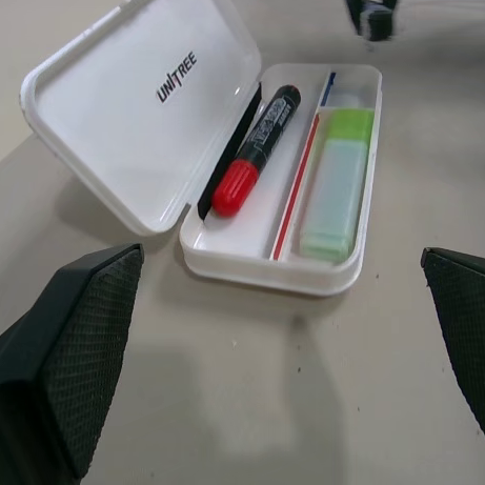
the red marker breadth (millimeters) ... 16
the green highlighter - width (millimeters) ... 26
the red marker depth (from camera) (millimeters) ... 228
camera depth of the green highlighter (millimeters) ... 208
